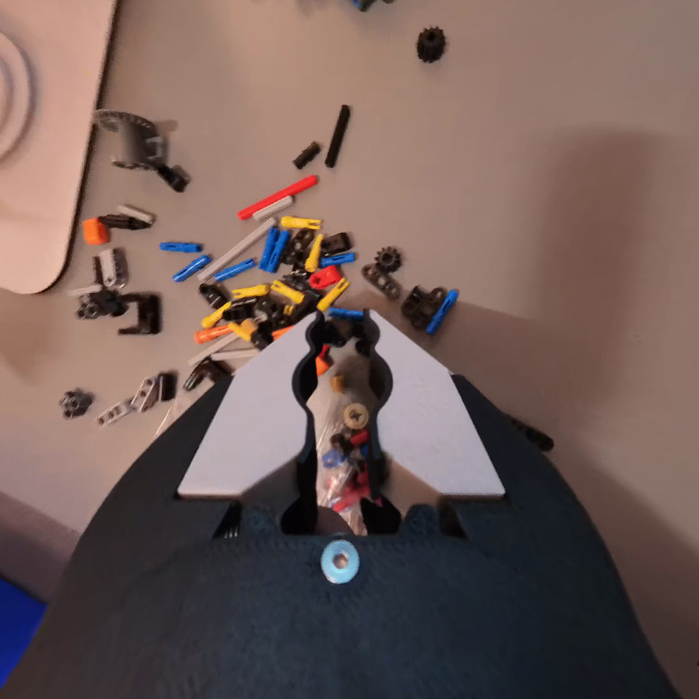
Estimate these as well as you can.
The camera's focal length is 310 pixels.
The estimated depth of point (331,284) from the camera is 16.8 cm.
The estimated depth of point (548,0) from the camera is 14.6 cm.
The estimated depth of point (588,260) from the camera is 14.8 cm.
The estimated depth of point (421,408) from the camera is 8.3 cm.
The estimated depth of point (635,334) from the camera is 14.6 cm.
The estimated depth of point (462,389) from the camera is 9.0 cm.
